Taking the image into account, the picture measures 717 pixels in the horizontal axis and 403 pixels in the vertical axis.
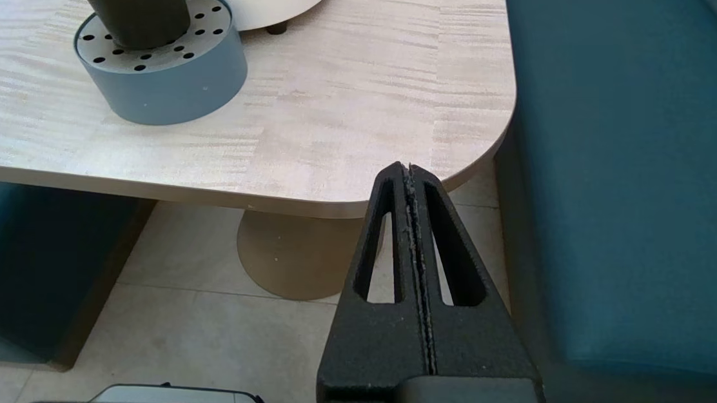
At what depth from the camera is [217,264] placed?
109.6cm

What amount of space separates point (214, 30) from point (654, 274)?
609 mm

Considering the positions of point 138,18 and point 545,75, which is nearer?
point 138,18

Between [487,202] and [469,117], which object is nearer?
[469,117]

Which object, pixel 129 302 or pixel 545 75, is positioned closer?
pixel 545 75

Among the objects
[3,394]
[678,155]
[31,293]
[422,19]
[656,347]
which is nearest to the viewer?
[422,19]

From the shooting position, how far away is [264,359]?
95.3cm

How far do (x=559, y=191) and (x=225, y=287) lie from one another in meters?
0.811

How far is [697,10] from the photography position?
892 mm

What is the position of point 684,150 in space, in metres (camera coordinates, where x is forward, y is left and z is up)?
(0.664, -0.543, 0.085)

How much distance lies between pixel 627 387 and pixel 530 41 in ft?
2.177

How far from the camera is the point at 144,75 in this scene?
0.960 ft

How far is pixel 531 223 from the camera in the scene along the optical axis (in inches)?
26.31

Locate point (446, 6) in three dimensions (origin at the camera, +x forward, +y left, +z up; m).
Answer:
(0.421, -0.091, 0.203)

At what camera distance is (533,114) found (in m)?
0.737

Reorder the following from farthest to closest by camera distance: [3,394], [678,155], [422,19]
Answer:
[3,394] > [678,155] > [422,19]

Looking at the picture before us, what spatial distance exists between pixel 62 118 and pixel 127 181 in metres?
0.098

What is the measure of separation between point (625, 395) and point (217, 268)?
91.5 centimetres

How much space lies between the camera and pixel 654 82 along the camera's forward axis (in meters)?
0.761

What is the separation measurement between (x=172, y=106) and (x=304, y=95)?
103mm

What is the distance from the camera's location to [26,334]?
78.2 cm

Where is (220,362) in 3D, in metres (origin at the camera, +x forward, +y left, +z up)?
(0.953, 0.316, -0.370)

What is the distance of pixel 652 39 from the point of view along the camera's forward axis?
0.838 meters
